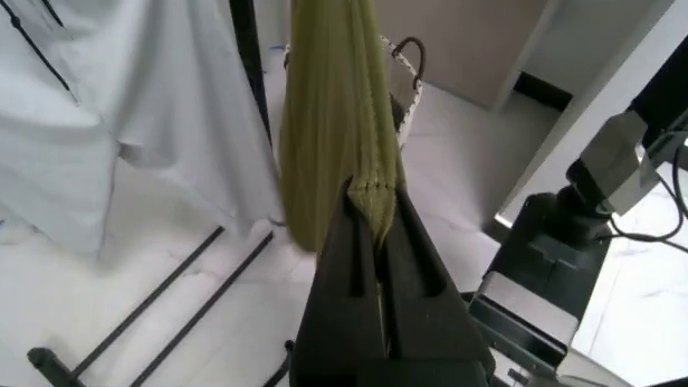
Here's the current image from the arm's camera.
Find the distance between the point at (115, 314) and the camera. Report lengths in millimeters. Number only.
998
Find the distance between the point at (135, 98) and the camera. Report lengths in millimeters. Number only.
475
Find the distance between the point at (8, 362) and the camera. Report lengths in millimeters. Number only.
914
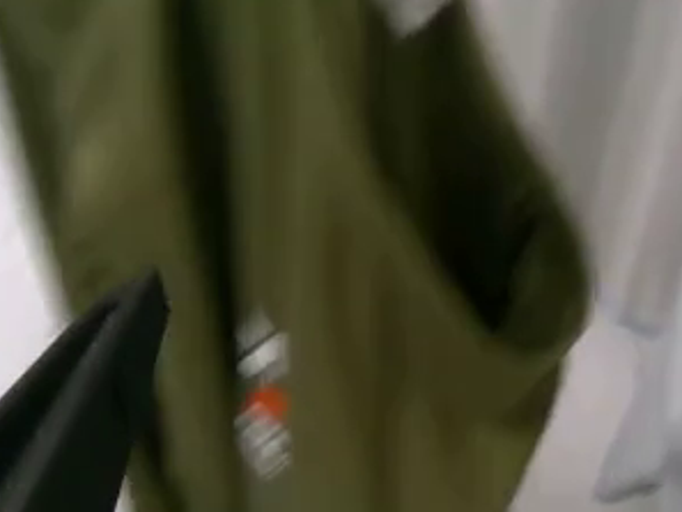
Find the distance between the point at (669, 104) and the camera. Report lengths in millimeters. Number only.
1178
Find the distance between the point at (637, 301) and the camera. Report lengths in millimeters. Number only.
1419
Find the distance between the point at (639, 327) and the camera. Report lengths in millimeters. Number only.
1432
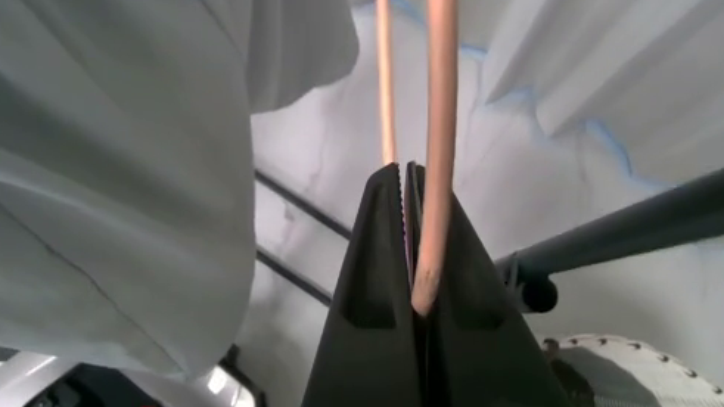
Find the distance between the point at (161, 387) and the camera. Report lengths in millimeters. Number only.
760
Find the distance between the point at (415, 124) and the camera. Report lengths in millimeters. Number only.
1143
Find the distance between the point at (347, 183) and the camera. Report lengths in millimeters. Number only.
1107
